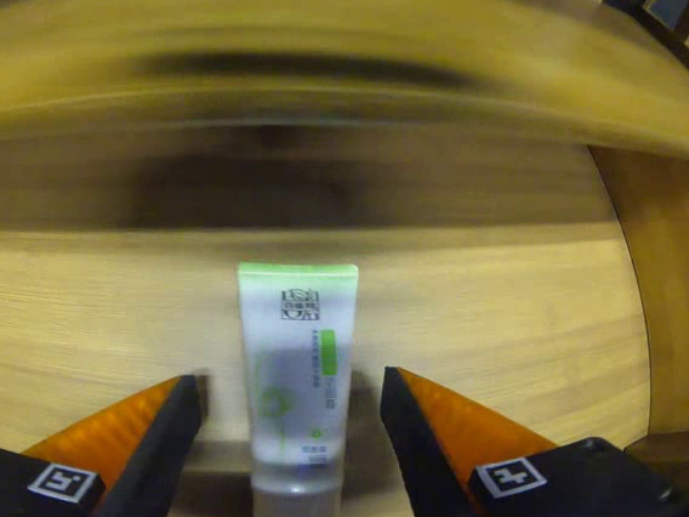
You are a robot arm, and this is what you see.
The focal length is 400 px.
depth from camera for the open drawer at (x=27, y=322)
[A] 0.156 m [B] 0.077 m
A
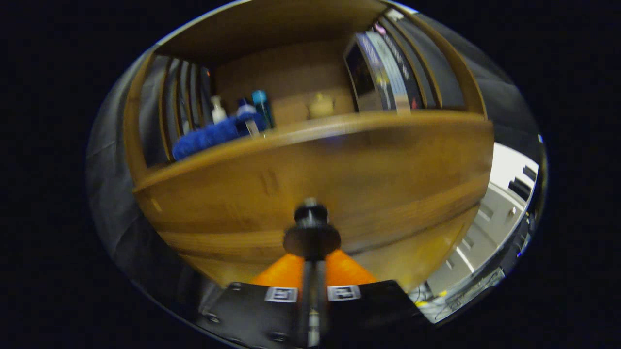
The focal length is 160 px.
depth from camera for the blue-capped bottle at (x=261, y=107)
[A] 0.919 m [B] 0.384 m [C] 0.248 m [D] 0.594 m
B
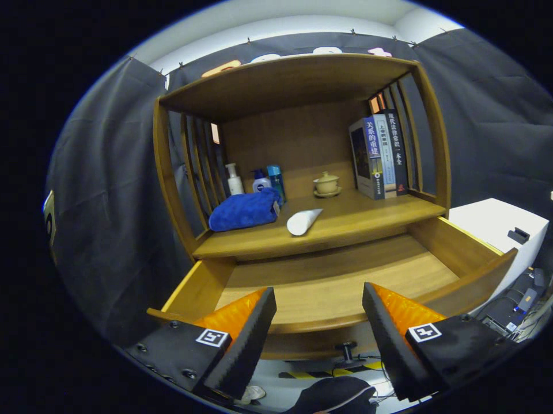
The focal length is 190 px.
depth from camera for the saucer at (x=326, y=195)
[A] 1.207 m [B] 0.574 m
B
